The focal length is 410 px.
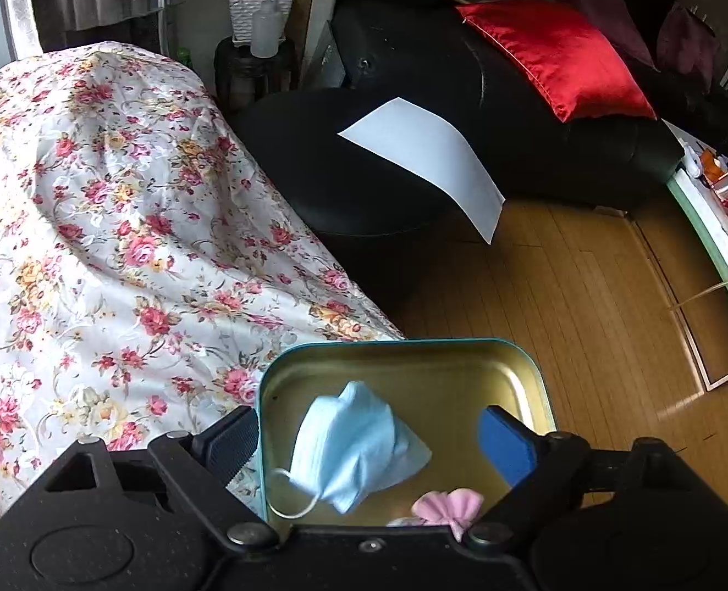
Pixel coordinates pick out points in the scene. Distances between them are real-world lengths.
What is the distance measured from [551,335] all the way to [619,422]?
0.804 ft

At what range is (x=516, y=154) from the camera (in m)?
0.795

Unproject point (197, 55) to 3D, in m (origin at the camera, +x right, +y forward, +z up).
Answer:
(-0.379, 0.762, 0.551)

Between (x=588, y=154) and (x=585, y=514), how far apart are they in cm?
97.2

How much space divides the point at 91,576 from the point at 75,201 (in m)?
0.346

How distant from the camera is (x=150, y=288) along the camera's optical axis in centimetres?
25.5

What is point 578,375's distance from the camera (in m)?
0.753

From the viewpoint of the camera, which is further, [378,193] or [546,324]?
[546,324]

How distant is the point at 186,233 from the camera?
30.1cm

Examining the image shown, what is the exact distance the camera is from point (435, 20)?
75.3cm

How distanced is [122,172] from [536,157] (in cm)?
79.6

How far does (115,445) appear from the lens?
7.92 inches

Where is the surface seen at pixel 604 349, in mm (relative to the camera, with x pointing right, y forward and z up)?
(540, 804, -114)

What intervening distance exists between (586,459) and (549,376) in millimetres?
740

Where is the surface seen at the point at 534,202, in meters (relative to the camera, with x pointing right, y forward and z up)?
(0.450, 1.008, 0.250)

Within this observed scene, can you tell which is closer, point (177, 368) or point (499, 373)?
point (177, 368)

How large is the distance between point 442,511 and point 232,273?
0.213 metres

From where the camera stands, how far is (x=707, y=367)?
84.2 cm

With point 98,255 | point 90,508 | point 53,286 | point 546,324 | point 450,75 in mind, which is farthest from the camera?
point 546,324

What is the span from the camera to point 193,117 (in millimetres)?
386

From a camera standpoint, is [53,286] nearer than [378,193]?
Yes

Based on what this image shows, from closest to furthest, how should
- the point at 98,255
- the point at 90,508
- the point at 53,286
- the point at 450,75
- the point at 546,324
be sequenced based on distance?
the point at 90,508 < the point at 53,286 < the point at 98,255 < the point at 450,75 < the point at 546,324

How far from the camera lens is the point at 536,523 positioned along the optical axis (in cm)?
5.8
